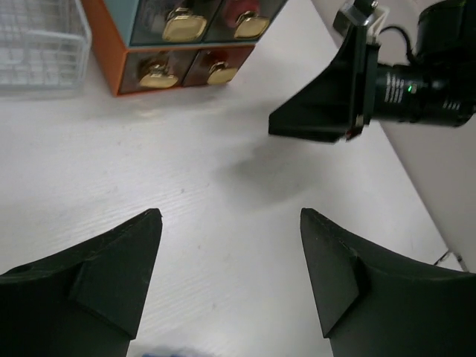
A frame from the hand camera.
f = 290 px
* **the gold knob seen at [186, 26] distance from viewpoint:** 0.248 metres
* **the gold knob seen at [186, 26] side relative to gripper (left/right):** left
